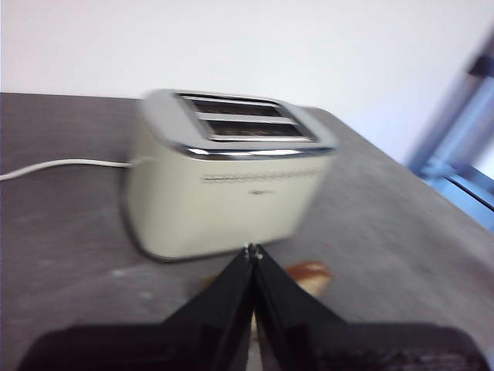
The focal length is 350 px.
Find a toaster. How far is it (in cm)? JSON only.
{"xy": [228, 169], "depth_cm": 37.5}
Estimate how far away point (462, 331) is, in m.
0.52
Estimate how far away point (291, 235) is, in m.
0.57
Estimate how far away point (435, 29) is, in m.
1.18
